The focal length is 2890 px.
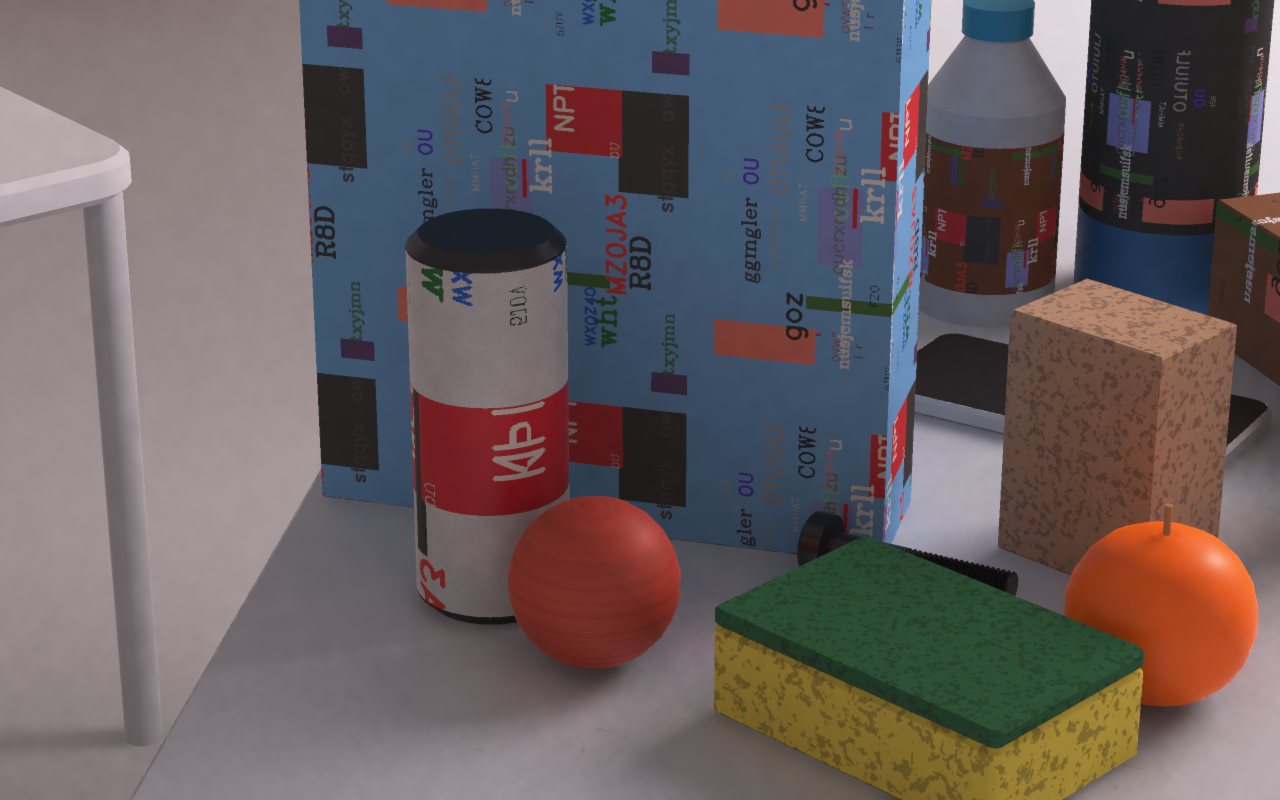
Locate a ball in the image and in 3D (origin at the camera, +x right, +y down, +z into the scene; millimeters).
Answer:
(594,582), at (-14, 58, 920)

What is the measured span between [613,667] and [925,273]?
0.347 m

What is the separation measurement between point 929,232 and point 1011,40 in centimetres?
9.0

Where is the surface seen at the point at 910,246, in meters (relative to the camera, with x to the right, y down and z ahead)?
(0.094, -0.054, 1.008)

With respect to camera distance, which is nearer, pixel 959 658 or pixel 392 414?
pixel 959 658

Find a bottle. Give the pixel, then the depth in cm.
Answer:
(991, 171), 120.5 cm

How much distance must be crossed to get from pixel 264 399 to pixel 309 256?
0.394 meters

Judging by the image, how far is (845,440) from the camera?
100.8 centimetres

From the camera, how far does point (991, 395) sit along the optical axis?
1.144 meters

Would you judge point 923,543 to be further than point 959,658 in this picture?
Yes

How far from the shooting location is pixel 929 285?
4.069 feet

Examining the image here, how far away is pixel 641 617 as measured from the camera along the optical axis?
0.927 meters

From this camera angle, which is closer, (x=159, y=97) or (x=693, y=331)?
(x=693, y=331)

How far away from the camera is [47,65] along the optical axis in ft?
12.441

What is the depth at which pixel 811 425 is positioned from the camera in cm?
100.9

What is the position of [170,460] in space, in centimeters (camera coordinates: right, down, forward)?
(-42.9, 5.5, 263.6)

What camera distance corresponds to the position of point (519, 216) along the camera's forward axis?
3.158ft

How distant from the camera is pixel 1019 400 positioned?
39.72 inches

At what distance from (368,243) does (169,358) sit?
1869mm
